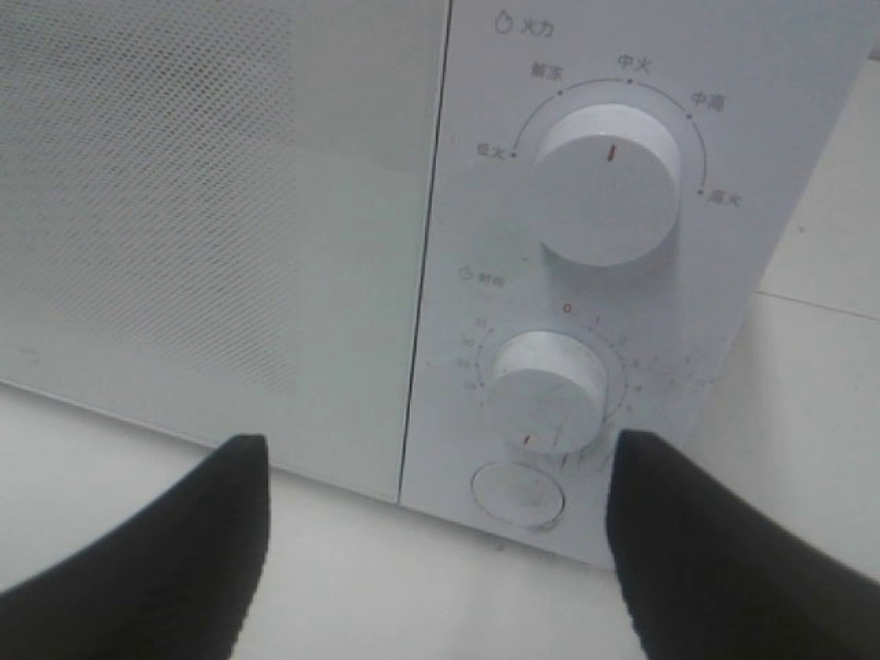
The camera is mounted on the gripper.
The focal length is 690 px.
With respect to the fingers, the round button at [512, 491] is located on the right.
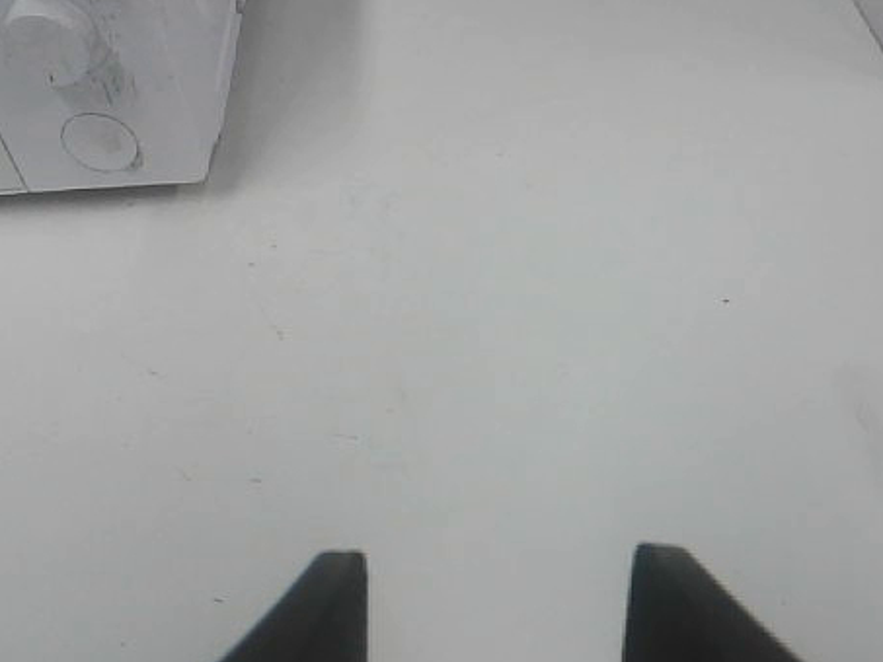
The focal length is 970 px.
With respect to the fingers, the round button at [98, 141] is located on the left.
